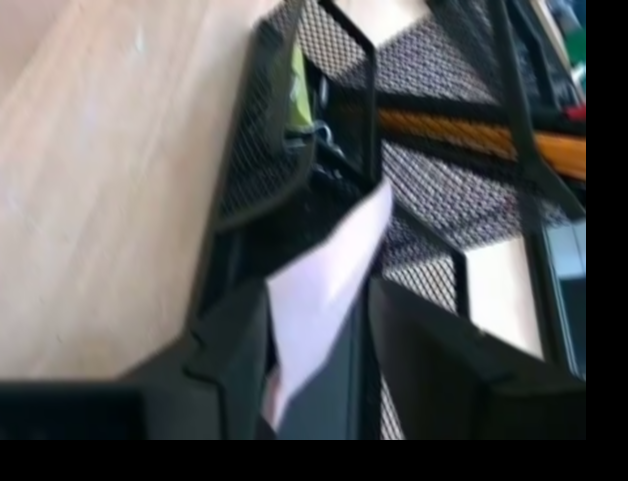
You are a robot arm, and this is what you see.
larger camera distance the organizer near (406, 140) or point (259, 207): organizer near (406, 140)
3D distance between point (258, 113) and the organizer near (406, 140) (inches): 2.6
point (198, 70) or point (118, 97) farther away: point (198, 70)
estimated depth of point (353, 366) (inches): 7.7
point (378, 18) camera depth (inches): 13.5
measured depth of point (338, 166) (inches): 6.2
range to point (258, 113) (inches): 7.0
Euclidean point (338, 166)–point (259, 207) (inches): 1.5
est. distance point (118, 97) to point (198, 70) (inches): 1.7
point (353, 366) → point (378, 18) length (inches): 10.8
